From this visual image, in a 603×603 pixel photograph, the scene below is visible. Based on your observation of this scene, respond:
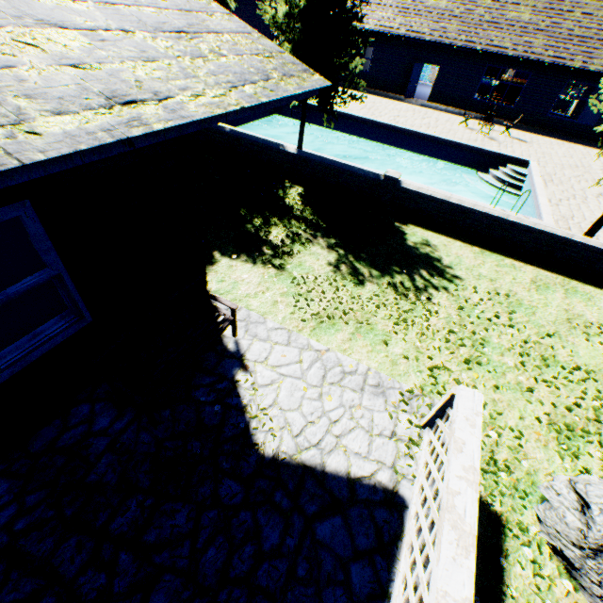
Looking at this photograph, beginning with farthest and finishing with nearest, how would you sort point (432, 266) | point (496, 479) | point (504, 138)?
1. point (504, 138)
2. point (432, 266)
3. point (496, 479)

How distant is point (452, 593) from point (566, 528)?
2.23 meters

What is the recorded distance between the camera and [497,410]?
469 cm

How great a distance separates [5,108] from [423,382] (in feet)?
17.4

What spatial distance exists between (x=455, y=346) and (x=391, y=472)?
9.00 feet

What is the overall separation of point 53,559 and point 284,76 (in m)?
5.20

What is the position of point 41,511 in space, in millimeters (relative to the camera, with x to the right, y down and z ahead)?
(-2714, 2192, 3152)

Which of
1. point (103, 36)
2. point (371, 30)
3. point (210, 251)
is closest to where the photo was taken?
point (103, 36)

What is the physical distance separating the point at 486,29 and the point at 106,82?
28.7m

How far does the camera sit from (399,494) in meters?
3.68

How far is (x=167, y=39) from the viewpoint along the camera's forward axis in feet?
7.93

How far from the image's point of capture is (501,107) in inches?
850

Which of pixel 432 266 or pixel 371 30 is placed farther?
pixel 371 30

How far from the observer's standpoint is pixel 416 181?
16.0 meters

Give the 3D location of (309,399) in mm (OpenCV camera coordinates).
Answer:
(117, 1443, 4418)

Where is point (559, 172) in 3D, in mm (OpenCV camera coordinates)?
(12139, -6059, 14203)

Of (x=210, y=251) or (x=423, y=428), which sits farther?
(x=210, y=251)

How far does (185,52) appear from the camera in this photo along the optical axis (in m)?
2.41

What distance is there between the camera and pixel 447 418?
3.96 m

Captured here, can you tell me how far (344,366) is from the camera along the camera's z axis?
492 cm

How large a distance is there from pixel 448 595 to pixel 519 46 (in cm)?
2891

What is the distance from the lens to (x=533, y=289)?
713 centimetres
